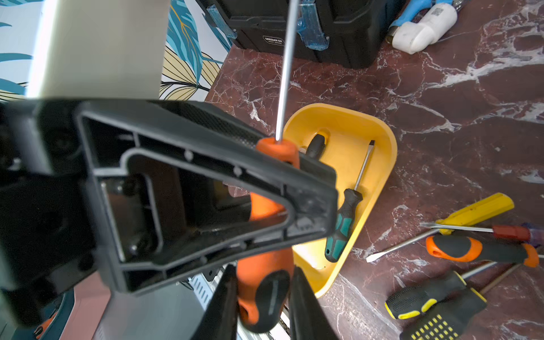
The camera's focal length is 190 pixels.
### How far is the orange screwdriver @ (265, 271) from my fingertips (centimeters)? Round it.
Roughly 3cm.

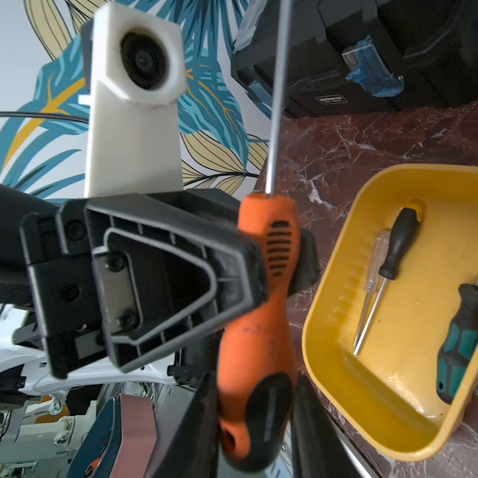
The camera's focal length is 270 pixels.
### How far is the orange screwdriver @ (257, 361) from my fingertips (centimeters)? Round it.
Roughly 3cm.

